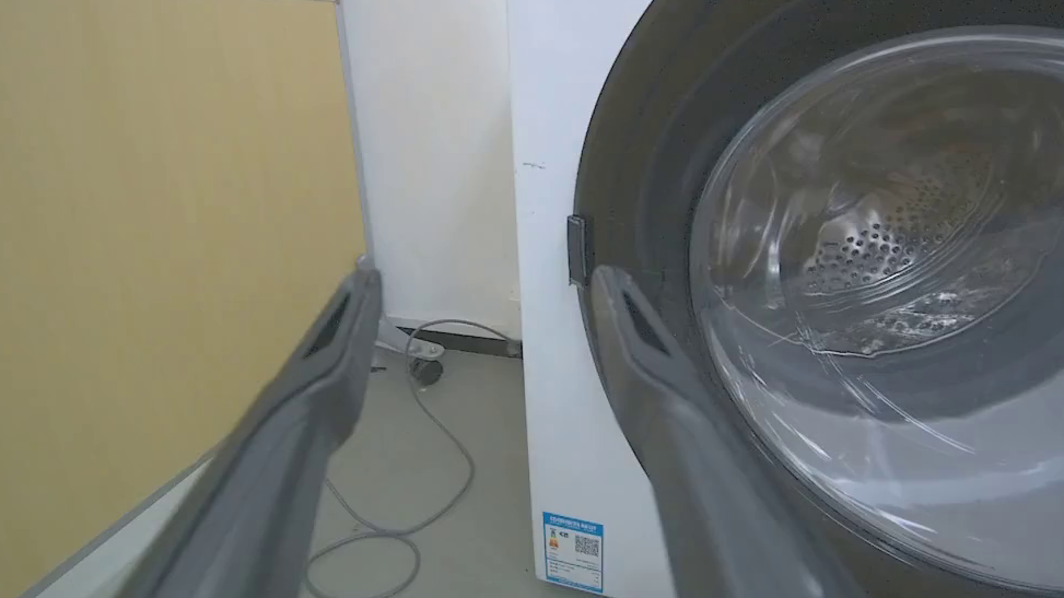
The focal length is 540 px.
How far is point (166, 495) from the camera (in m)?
0.80
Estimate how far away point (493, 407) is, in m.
1.05
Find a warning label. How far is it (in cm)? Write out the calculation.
Pixel: (572, 536)
Edges: (545, 552), (603, 552)
Size in the image = 603 − 545 = 58 px
Actual size ≈ 6.9 cm
Depth = focal length × actual size / size in the image = 540 × 6.9 / 58 = 64.2 cm
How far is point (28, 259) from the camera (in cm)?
59.9
